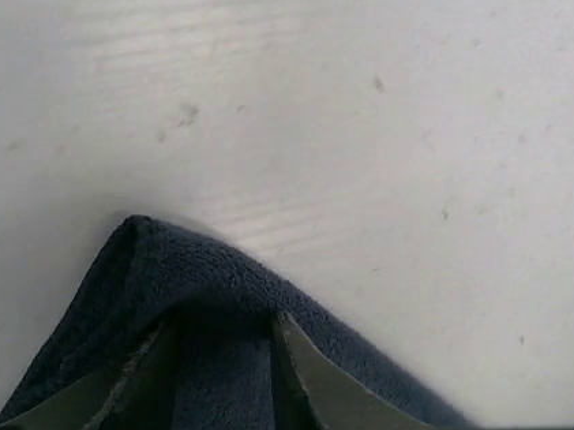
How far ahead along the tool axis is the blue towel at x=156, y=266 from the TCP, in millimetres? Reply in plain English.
Along the gripper's pointing direction, the blue towel lies ahead of the fingertips by 6 mm.
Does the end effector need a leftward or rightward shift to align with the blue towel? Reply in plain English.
The side of the gripper that the blue towel is on is the left.
